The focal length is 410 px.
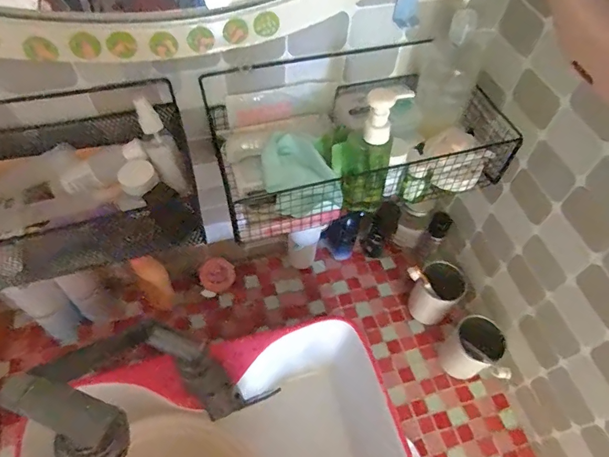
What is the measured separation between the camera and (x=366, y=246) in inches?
32.21

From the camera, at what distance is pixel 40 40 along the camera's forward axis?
1.252 feet

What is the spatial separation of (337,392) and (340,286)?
240 mm

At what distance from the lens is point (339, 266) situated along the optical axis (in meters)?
0.82

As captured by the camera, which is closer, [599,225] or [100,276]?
[599,225]

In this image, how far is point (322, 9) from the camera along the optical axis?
1.416 feet

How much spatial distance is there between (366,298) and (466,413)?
24.5 centimetres

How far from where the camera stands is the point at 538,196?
0.53 meters

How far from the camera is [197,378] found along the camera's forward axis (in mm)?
493

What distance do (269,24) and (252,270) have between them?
1.526 ft

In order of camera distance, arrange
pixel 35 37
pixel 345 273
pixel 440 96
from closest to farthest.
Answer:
pixel 35 37
pixel 440 96
pixel 345 273

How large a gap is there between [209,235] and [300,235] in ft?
0.53

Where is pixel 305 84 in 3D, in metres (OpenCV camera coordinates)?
(0.002, -0.180, 0.517)

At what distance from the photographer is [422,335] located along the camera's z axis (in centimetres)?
73.7

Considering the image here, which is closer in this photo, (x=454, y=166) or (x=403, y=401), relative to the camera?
(x=454, y=166)

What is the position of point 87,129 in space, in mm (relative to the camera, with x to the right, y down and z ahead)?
(-251, -114, 479)

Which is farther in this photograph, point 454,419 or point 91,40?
point 454,419

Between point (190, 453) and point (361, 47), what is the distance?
1.834ft

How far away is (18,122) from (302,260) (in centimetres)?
49.9

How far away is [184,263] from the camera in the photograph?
75.1 cm

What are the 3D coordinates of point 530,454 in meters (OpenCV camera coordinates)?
(0.355, 0.355, 0.651)

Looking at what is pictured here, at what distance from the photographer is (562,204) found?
494 mm

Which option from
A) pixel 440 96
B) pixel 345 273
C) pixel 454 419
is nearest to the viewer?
pixel 440 96
